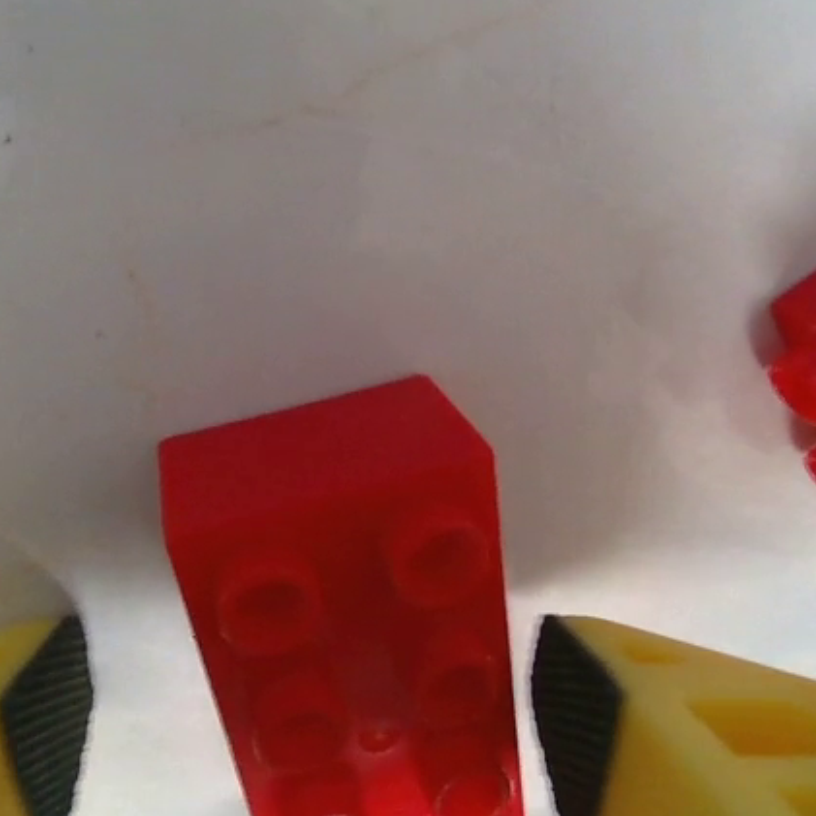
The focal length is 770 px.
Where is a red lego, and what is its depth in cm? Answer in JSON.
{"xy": [332, 526], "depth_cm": 6.9}
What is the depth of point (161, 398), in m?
0.08
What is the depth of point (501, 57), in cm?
7.5
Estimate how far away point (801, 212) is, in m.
0.09
